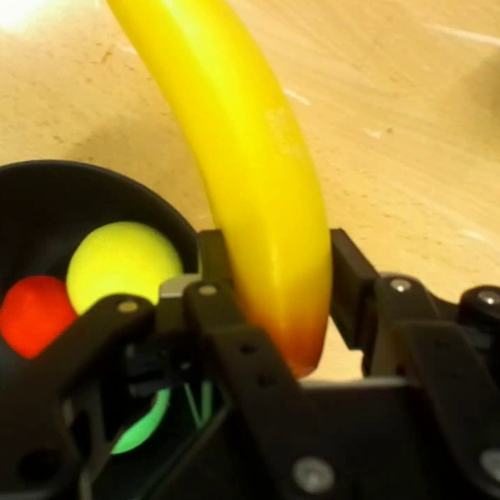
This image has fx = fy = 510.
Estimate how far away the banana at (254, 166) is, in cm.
15.2
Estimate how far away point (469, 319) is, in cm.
12.6
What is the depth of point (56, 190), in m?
0.261
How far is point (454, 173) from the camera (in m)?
0.282
